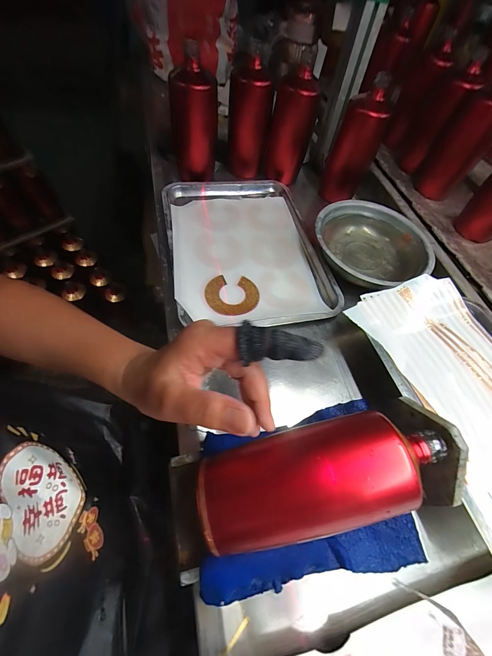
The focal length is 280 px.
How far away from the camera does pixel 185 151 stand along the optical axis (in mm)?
658

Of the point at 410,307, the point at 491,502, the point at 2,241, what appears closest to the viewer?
the point at 491,502

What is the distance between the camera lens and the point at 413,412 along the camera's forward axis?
0.27m

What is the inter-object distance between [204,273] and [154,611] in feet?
1.38

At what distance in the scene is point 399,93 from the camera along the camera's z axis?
64.3 centimetres

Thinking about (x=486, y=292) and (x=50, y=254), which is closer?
(x=486, y=292)

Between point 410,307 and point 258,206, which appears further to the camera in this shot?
point 258,206

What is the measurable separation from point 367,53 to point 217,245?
1.457 ft

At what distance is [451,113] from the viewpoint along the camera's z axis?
54.3cm

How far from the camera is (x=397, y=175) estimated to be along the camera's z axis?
2.046 ft

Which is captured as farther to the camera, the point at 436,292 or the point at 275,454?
the point at 436,292

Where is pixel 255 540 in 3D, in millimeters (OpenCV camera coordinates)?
(7, 163, 214)

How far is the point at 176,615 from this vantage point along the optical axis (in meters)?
0.30

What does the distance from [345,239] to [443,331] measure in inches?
9.32

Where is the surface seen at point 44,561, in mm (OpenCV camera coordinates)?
(-149, 173, 207)

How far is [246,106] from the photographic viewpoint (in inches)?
21.34

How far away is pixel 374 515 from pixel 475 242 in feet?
1.90

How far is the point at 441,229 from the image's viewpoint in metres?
0.55

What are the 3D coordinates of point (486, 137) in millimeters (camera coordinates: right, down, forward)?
(440, -349, 509)

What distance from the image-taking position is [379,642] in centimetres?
24.0

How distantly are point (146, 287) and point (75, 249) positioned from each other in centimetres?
29.8

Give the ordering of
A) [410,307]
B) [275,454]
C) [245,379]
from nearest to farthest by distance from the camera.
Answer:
[245,379] → [275,454] → [410,307]

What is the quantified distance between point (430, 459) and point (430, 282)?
0.886 feet
